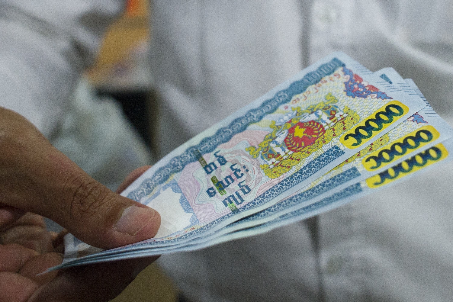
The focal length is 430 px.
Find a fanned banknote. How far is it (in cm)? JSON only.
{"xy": [266, 150], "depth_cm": 16.5}
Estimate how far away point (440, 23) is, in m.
0.181
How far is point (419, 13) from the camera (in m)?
0.186
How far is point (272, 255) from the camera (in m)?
0.214
